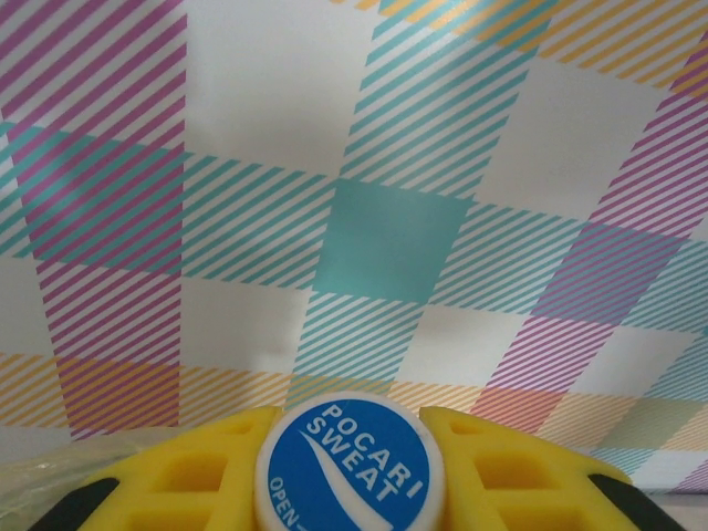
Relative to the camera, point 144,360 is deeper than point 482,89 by 9 centimeters.
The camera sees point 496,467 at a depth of 7 centimeters.
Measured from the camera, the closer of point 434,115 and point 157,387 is point 434,115.
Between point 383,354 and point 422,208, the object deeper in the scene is point 383,354.
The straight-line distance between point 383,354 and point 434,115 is 19 centimeters.
